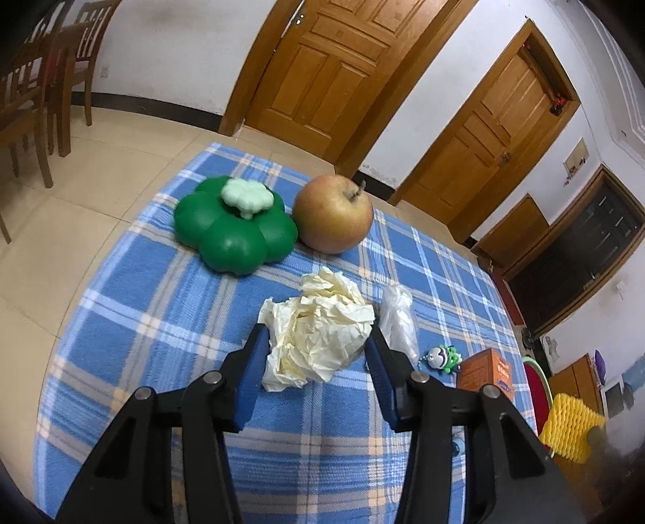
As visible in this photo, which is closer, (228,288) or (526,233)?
(228,288)

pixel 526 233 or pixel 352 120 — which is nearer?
pixel 352 120

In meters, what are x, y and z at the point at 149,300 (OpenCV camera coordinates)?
(-0.102, 0.020, 0.122)

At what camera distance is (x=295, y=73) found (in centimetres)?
132.2

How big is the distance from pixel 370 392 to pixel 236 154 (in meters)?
0.288

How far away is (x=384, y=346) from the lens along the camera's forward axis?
0.097 meters

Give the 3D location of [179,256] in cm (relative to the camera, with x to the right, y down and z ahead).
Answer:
(-9.7, -0.7, 15.1)

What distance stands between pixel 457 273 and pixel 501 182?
2144mm

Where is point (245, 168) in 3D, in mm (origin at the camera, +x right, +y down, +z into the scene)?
(-84, -112, 258)

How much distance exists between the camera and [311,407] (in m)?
0.131

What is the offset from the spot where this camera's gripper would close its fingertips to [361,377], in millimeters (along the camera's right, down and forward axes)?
(30, 43, 29)

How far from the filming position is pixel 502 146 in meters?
1.560

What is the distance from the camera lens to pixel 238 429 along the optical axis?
61mm

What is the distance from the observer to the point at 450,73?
104.1 centimetres

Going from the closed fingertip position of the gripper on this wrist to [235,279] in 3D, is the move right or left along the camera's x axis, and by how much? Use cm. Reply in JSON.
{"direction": "left", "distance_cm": 5.8}

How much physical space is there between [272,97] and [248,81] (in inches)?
12.29

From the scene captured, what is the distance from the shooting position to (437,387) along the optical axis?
68 mm

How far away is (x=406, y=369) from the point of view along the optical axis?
0.269 feet

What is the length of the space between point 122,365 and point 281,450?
9.7 cm

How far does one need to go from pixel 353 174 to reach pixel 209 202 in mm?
1672

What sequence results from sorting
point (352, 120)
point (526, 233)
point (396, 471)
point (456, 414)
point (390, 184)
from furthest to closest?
point (526, 233) → point (390, 184) → point (352, 120) → point (396, 471) → point (456, 414)

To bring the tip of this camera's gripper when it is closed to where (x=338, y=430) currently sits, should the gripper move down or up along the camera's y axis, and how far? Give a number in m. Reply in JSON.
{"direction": "down", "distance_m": 0.065}

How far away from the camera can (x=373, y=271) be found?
243 mm

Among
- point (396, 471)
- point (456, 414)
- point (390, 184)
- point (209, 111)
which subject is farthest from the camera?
point (390, 184)

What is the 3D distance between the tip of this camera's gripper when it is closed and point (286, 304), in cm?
2.4

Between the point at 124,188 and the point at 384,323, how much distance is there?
3.819ft
